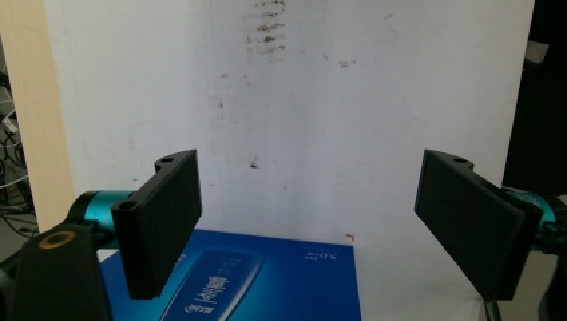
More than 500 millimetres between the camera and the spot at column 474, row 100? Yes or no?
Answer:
no
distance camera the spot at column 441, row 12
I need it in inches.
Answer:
about 10.5 inches
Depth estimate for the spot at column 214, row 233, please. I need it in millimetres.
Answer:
about 350 millimetres
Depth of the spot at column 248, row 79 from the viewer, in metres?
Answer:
about 0.309 metres
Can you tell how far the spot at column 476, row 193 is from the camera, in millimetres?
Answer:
about 79 millimetres
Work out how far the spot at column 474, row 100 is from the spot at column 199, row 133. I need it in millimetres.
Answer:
about 285 millimetres
